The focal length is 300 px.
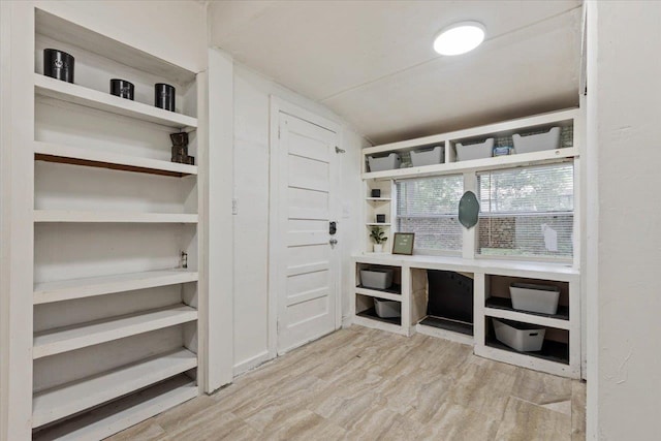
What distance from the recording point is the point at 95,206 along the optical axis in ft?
6.09

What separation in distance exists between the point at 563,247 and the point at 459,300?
113 cm

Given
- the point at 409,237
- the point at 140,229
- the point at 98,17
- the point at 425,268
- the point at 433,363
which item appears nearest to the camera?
the point at 98,17

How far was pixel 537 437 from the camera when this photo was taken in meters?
1.65

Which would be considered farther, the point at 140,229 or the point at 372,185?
the point at 372,185

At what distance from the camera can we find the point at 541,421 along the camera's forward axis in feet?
5.86

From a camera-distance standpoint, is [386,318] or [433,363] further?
[386,318]

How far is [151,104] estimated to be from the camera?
2.12m

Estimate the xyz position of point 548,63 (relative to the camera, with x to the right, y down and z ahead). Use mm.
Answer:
(1668, -1199, 2270)

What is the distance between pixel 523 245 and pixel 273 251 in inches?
98.9

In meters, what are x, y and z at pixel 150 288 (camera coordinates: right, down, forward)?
(-1.28, 0.48, 2.11)

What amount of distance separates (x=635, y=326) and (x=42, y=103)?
8.81 feet

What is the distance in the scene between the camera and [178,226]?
225 centimetres

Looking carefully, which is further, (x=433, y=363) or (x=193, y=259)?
(x=433, y=363)

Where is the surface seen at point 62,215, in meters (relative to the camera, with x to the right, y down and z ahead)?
(-1.37, -0.03, 1.52)

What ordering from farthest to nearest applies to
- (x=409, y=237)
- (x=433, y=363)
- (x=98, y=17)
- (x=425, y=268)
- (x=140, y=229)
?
1. (x=409, y=237)
2. (x=425, y=268)
3. (x=433, y=363)
4. (x=140, y=229)
5. (x=98, y=17)

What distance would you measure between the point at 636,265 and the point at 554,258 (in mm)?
2531

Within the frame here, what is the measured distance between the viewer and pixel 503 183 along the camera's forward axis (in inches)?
124

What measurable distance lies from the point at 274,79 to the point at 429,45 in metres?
1.29

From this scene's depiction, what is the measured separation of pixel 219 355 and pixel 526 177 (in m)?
3.25

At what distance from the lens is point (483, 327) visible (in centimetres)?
267

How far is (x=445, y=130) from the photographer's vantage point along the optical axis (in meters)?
3.52

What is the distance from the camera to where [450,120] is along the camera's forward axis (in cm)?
328
